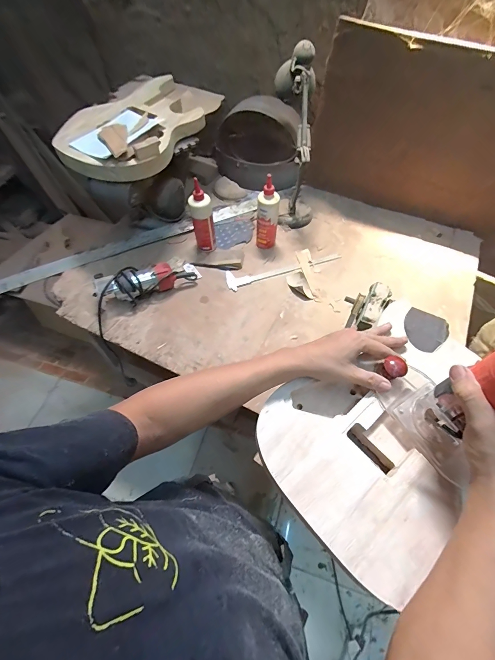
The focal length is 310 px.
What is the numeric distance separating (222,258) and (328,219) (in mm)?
414

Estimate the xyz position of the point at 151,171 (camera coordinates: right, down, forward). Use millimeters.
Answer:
(-247, -408, 791)

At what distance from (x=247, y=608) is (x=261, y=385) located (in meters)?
0.238

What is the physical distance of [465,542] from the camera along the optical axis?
0.291 metres

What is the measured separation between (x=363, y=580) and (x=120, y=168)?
0.892m

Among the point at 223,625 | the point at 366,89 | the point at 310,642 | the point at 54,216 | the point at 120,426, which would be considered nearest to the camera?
the point at 223,625

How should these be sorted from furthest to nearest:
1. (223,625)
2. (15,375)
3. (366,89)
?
1. (15,375)
2. (366,89)
3. (223,625)

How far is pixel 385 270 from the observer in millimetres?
1003

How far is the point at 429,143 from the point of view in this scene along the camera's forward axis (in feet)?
3.285

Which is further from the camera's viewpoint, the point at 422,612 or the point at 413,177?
the point at 413,177

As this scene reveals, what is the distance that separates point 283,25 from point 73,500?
1.359 m

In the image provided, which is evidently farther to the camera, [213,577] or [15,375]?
[15,375]

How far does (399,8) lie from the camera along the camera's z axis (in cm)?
82.1

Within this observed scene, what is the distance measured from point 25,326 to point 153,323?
106.6 centimetres

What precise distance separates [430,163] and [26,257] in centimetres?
171.8

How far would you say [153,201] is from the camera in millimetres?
1023

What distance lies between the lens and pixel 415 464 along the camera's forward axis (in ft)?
1.315

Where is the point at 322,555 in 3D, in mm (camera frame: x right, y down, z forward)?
(284, 857, 1170)

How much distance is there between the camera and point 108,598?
18.9cm

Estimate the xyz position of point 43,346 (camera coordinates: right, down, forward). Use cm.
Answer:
(-104.3, 8.4, 156.9)

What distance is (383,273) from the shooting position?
1.000 meters

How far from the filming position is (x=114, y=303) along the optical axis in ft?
2.938

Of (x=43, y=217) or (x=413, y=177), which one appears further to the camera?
(x=43, y=217)
